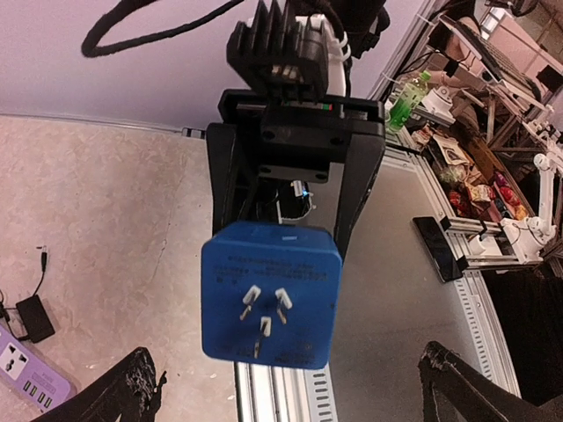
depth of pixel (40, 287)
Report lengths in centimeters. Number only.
32
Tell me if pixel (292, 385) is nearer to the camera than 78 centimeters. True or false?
True
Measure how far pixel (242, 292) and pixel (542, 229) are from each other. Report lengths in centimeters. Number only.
92
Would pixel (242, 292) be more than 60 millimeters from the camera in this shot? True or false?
True
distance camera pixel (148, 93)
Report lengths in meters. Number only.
0.57
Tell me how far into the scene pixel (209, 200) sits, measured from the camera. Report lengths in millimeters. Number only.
508
